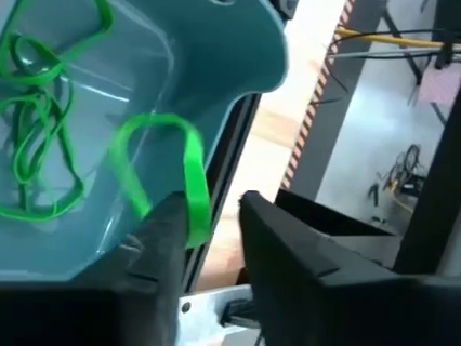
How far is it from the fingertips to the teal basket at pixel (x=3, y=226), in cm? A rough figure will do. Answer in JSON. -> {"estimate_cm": 14}
